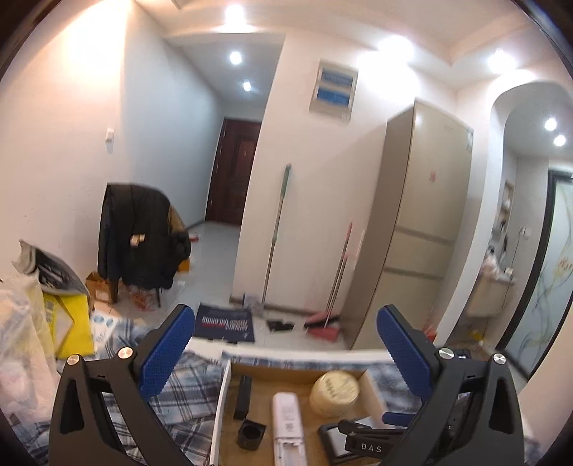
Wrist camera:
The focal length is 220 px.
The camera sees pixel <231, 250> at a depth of 3036 mm.
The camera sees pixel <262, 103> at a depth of 3506 mm.
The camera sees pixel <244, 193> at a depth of 4153 mm.
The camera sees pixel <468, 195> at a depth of 1281 mm.
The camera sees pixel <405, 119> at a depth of 1100 mm.
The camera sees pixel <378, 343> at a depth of 1357 mm.
